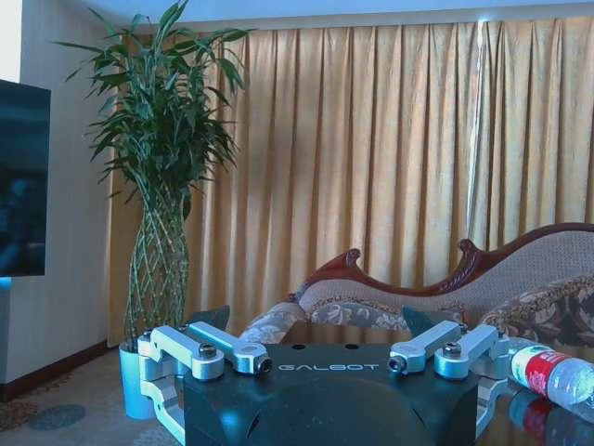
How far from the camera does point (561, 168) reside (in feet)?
7.47

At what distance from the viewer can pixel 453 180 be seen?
91.53 inches

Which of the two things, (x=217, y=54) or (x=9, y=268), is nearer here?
(x=9, y=268)

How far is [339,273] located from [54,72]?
2.04 metres

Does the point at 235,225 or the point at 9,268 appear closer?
the point at 9,268

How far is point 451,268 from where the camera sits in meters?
2.33

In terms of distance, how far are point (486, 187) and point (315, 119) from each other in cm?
119.8

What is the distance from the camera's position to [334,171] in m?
2.47

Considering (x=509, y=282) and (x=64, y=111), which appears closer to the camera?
(x=509, y=282)

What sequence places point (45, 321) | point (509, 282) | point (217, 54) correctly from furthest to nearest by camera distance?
point (217, 54)
point (45, 321)
point (509, 282)

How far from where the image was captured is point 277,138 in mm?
2526

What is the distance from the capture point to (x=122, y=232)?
2.66 metres

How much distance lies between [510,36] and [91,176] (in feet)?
9.54

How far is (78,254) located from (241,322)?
117.8 cm

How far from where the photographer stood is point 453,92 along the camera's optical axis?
2.33 m

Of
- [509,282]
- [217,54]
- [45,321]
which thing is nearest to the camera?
[509,282]

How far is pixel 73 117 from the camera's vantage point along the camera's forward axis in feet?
7.58

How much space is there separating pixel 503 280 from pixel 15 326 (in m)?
2.57

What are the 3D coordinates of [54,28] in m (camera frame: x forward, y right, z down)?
(2.141, -1.443, -1.175)

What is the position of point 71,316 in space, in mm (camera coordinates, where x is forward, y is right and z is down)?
(2378, -1488, 582)

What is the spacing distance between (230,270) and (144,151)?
103.0 centimetres

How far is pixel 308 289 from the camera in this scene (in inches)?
74.70

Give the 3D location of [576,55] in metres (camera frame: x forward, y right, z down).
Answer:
(2.261, 1.730, -1.072)
